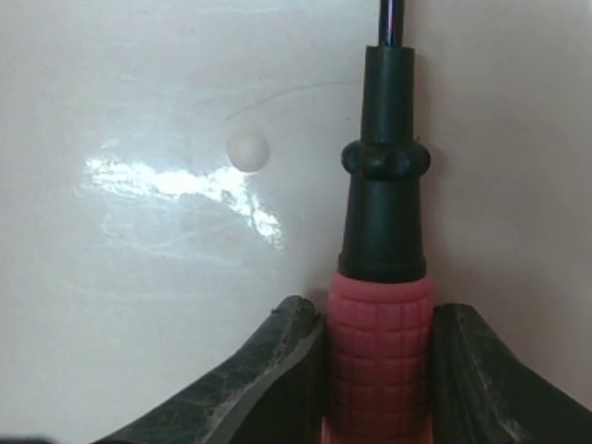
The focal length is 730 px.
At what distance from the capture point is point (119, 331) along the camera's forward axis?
157 mm

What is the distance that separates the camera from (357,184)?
0.13 m

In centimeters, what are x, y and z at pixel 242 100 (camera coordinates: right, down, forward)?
(-1.0, -2.3, 14.0)

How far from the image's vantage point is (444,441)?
0.11m

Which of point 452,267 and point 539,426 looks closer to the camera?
point 539,426

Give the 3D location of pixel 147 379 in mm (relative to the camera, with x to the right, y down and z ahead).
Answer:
(-31, 33, 159)

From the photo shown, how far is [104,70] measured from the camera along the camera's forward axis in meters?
0.14

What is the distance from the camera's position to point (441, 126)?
0.14 m

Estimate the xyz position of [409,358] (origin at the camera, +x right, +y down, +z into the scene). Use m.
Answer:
(0.021, 0.024, 0.128)

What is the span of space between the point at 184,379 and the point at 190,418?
7.1 cm

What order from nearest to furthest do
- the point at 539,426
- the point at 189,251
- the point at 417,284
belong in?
the point at 539,426 < the point at 417,284 < the point at 189,251

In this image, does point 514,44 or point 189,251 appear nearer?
point 514,44

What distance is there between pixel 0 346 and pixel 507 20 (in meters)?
0.12

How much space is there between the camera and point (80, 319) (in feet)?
0.52

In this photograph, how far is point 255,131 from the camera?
14.1 cm

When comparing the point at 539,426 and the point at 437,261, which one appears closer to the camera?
the point at 539,426

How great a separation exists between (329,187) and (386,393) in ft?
0.13

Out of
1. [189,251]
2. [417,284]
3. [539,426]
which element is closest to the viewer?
[539,426]

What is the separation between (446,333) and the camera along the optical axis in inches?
4.75

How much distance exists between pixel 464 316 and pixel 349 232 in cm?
2.5

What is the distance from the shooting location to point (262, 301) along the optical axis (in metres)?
0.15

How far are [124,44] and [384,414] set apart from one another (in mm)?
84

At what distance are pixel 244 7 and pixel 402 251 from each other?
0.177ft
